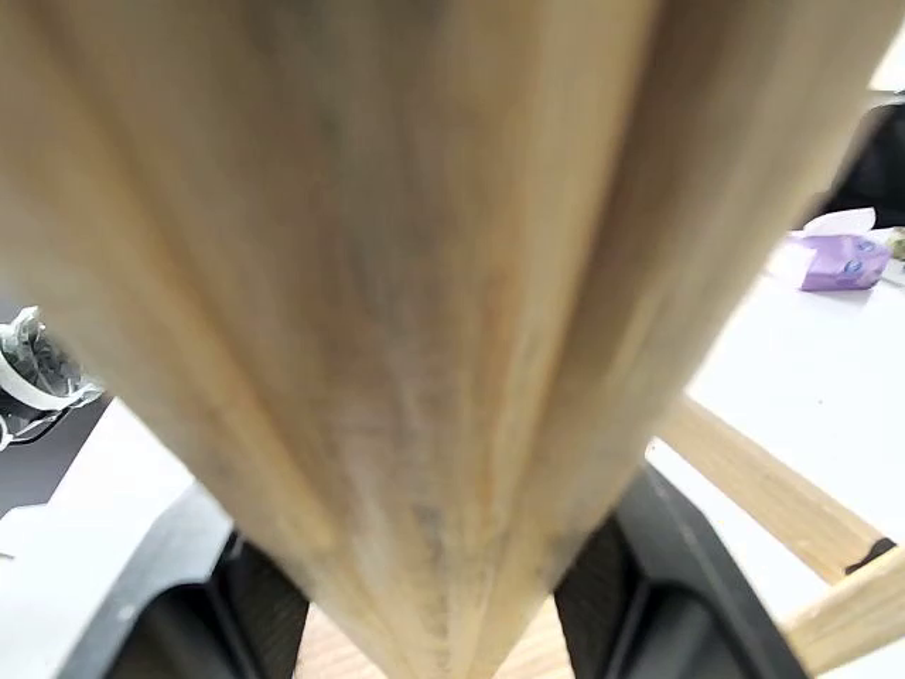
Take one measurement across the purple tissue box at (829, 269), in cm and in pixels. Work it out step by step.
Actual size ≈ 7.4 cm
Opposite edges: (829, 235), (829, 289)
Size in pixels = 289 - 235 = 54 px
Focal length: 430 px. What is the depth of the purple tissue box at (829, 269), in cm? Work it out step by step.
Depth = focal length * actual size / size in pixels = 430 * 7.4 / 54 = 58.9 cm
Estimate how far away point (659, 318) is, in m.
0.04
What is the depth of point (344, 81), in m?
0.03
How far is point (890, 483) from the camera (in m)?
0.32
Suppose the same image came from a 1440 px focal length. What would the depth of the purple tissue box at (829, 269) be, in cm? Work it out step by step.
Depth = focal length * actual size / size in pixels = 1440 * 7.4 / 54 = 197.3 cm
